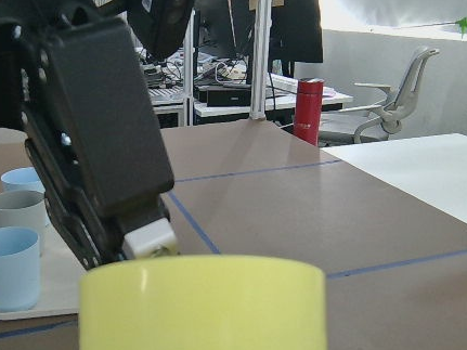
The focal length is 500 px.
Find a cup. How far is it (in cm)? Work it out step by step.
Pixel: (4, 253)
Edges: (3, 228), (8, 311)
Span in the image = sqrt((8 - 3)**2 + (311 - 228)**2) = 83 px
Physical span ~ 10.0 cm
Distance = focal length * physical span / span in the image = 500 * 10.0 / 83 = 60.2 cm
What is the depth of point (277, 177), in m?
0.987
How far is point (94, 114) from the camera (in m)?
0.191
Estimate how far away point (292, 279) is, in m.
0.123
